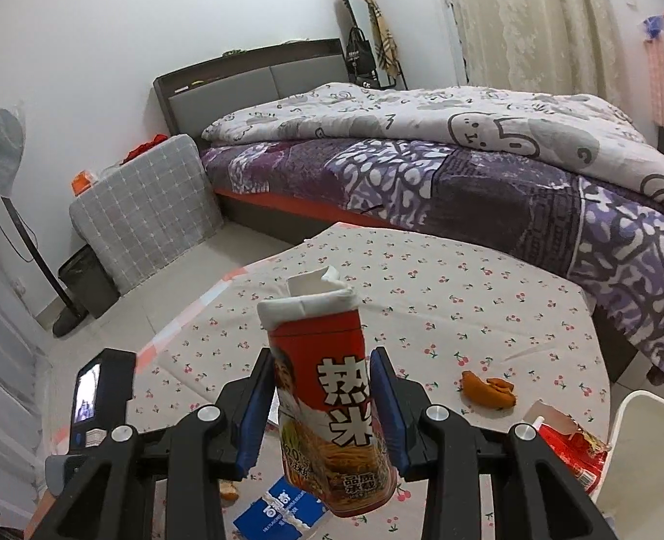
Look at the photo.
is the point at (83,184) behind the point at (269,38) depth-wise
No.

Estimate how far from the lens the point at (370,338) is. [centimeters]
34.4

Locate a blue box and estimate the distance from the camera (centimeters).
(275,525), 18.0 centimeters

